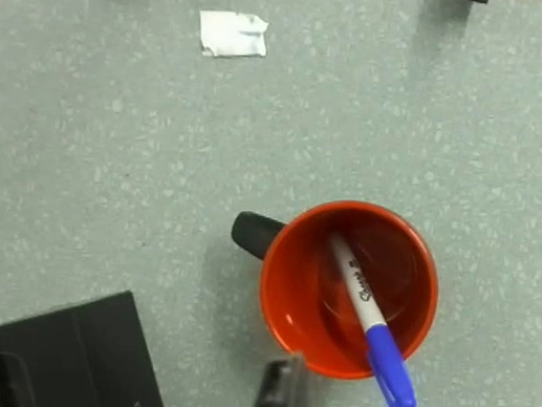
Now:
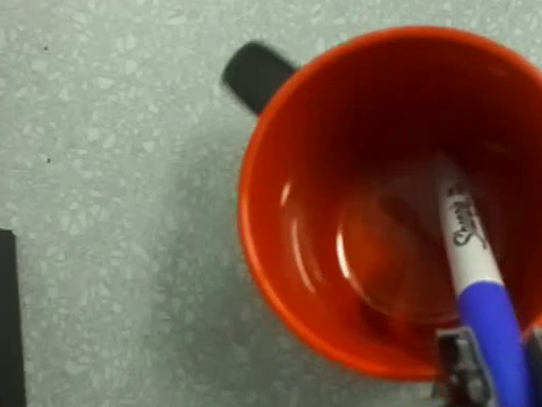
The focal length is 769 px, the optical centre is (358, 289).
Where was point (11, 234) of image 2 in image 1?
[129, 292]
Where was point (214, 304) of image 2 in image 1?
[258, 318]
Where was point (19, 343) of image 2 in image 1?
[147, 355]
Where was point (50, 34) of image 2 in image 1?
[128, 165]
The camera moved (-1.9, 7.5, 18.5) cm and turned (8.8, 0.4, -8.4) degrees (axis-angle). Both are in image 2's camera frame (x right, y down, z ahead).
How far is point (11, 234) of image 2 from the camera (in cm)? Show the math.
Same point in image 1: (129, 292)
Lens distortion: small
Without the rotation = (129, 292) rotated by (-8.8, -0.4, 8.4) degrees = (114, 376)
Shift in y = 376 - 234 = 142 px
Pixels from centre = 376 - 289 = 87 px
Depth = (focal length * move down - pixels from centre * move ahead) / shift = (769 * 7.5 - 87 * 18.5) / 142 = (5767.5 - 1609.5) / 142 = 4158 / 142 = 29.3 cm
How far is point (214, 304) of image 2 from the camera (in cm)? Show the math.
Same point in image 1: (258, 318)
Lens distortion: small
Without the rotation = (258, 318) rotated by (-8.8, -0.4, 8.4) degrees = (239, 422)
Shift in y = 422 - 304 = 118 px
Pixels from centre = 422 - 289 = 133 px
Depth = (focal length * move down - pixels from centre * move ahead) / shift = (769 * 7.5 - 133 * 18.5) / 118 = (5767.5 - 2460.5) / 118 = 3307 / 118 = 28.0 cm
